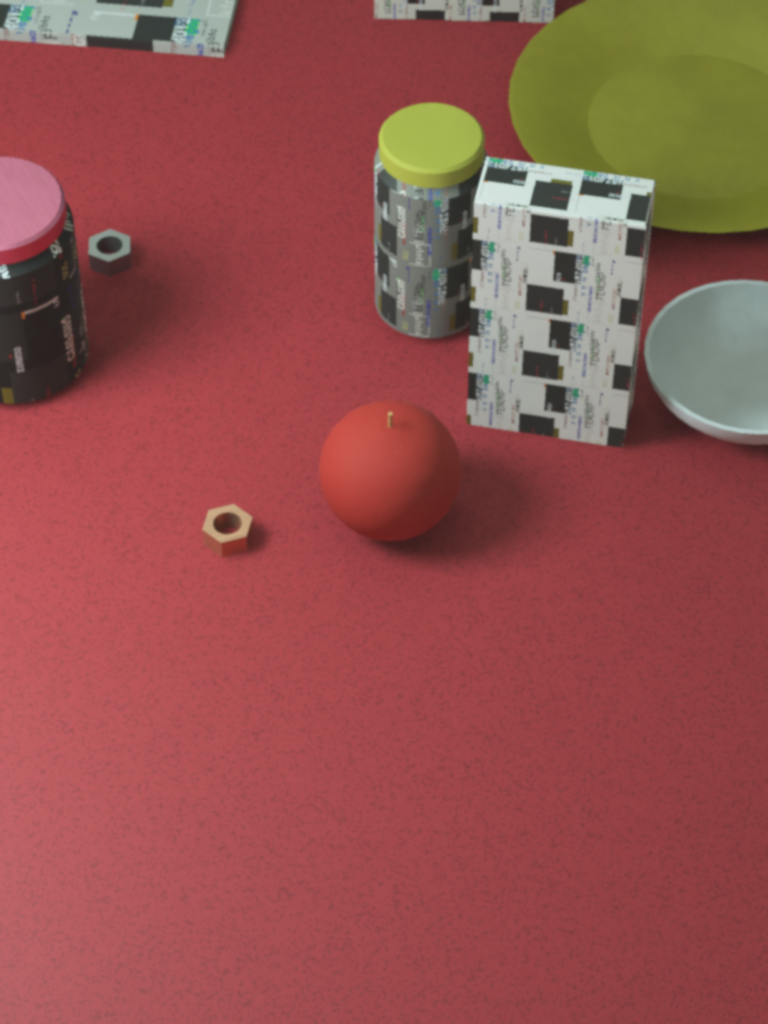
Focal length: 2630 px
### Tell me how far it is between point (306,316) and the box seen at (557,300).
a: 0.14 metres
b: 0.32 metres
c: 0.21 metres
c

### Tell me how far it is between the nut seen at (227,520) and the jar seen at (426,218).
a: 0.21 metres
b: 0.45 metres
a

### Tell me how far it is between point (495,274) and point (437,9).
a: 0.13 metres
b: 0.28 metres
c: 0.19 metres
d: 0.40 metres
d

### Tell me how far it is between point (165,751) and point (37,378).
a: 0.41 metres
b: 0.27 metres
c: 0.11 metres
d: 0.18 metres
b

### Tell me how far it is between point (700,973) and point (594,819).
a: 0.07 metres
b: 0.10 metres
b

